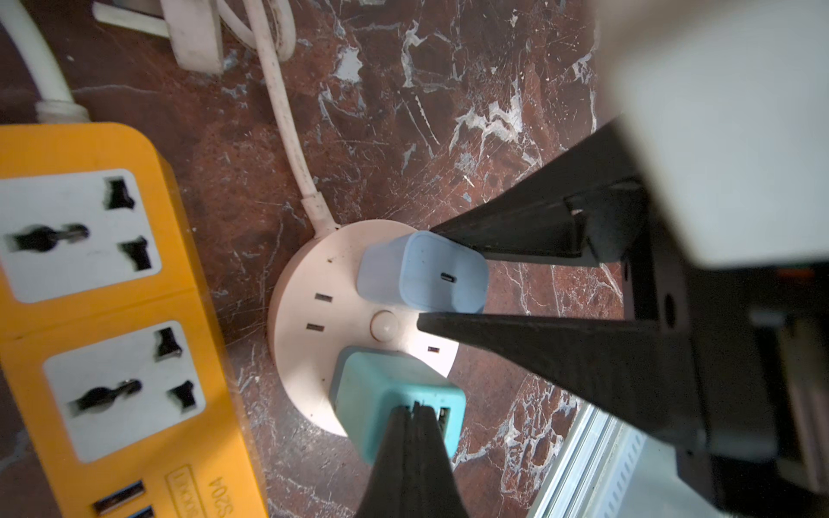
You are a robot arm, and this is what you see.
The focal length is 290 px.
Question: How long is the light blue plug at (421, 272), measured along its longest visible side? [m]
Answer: 0.06 meters, roughly.

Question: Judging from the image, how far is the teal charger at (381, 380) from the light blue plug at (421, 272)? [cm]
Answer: I get 4 centimeters.

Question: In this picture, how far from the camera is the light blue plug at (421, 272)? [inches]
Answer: Roughly 4 inches.

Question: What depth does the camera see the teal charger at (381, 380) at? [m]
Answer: Estimated at 0.10 meters.

